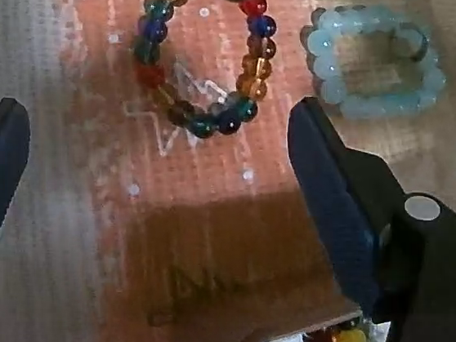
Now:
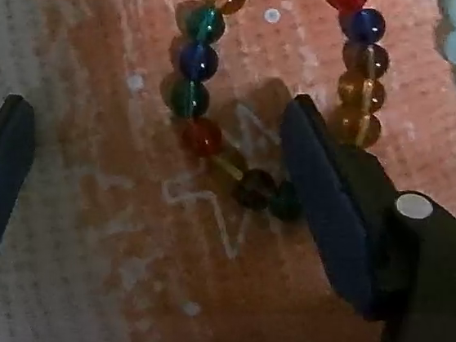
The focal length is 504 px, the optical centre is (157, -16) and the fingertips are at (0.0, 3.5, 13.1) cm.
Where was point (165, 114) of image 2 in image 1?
[130, 59]
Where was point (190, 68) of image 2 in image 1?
[150, 34]
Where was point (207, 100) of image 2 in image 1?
[159, 55]
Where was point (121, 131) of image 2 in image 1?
[101, 65]
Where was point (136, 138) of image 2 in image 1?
[110, 71]
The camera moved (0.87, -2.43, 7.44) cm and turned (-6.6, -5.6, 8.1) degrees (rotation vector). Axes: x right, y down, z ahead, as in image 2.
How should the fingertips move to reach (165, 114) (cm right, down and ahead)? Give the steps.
In image 1: (130, 59)
Lens distortion: small
With the camera's turn undone = (130, 59) rotated by (6.6, 5.6, -8.1) degrees = (186, 0)
Shift in y = 0 - 114 = -114 px
Pixels from centre = 0 - (-16) = 16 px
Depth = (focal length * move down - pixels from centre * move ahead) / shift = (504 * (-2.43) - 16 * 7.44) / (-114) = (-1224.72 - 119.04) / (-114) = -1343.76 / (-114) = 11.8 cm
Right of the camera = (x - centre x) * depth / focal length = (165 - 157) * 11.8 / 504 = 0.2 cm
Down from the camera = (y - centre y) * depth / focal length = (114 - (-16)) * 11.8 / 504 = 3.0 cm
From the fingertips = (right, down, depth) - fingertips = (0.2, 3.0, 11.8) - (0.0, 3.5, 13.1) = (0.2, -0.5, -1.3) cm
Between the fingers? yes
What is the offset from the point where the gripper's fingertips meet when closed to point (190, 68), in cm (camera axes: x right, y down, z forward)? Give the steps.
In image 1: (150, 34)
Lens distortion: small
With the camera's turn undone = (150, 34) rotated by (6.6, 5.6, -8.1) degrees = (202, -27)
Shift in y = -27 - 68 = -95 px
Pixels from centre = -27 - (-16) = -11 px
Depth = (focal length * move down - pixels from centre * move ahead) / shift = (504 * (-2.43) - (-11) * 7.44) / (-95) = (-1224.72 - (-81.84)) / (-95) = -1142.88 / (-95) = 12.0 cm
Right of the camera = (x - centre x) * depth / focal length = (190 - 157) * 12.0 / 504 = 0.8 cm
Down from the camera = (y - centre y) * depth / focal length = (68 - (-16)) * 12.0 / 504 = 2.0 cm
From the fingertips = (right, down, depth) - fingertips = (0.8, 2.0, 12.0) - (0.0, 3.5, 13.1) = (0.8, -1.5, -1.1) cm
Between the fingers? maybe
